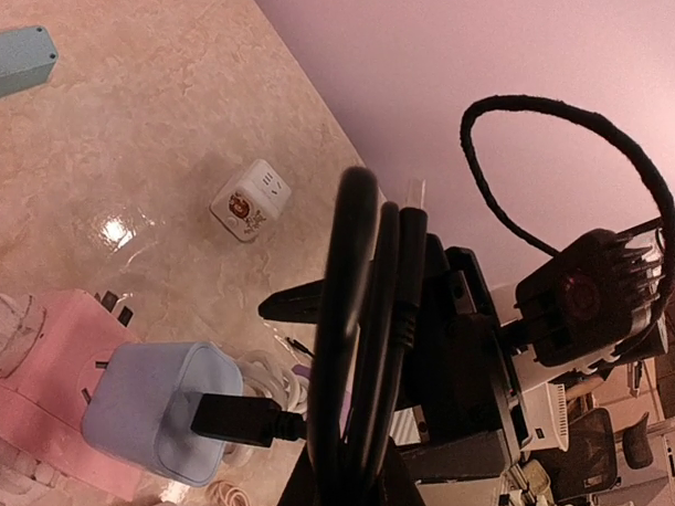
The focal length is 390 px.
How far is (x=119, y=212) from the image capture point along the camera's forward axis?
0.998ft

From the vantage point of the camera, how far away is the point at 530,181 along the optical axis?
2.285 ft

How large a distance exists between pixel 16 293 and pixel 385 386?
27.5cm

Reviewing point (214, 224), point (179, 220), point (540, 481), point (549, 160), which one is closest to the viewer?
point (179, 220)

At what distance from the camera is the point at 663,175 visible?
0.574m

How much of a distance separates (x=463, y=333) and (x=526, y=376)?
0.125 ft

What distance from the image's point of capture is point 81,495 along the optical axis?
0.194 m

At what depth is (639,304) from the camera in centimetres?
9.1

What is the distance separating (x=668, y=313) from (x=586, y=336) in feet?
2.987

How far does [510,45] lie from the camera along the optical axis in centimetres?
58.9

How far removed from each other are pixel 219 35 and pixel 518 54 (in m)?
0.511

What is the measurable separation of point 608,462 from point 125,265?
7.043ft

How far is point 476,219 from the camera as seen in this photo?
30.65 inches

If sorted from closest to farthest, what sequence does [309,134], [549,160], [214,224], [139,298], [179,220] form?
[139,298]
[179,220]
[214,224]
[309,134]
[549,160]

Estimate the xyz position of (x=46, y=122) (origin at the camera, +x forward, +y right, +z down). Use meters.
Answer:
(0.262, -0.254, -0.115)

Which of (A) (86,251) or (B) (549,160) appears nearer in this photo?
(A) (86,251)

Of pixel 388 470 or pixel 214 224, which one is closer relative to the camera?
pixel 388 470

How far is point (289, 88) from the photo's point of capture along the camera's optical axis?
61.4 centimetres

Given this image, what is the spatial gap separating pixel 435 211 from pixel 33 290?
0.730 m

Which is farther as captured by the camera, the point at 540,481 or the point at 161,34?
the point at 540,481

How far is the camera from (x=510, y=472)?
809 mm

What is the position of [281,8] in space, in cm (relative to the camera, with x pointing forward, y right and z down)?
(70.4, -11.9, -51.2)

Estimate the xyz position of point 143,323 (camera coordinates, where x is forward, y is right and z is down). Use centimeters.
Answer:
(29.1, -16.0, 5.7)
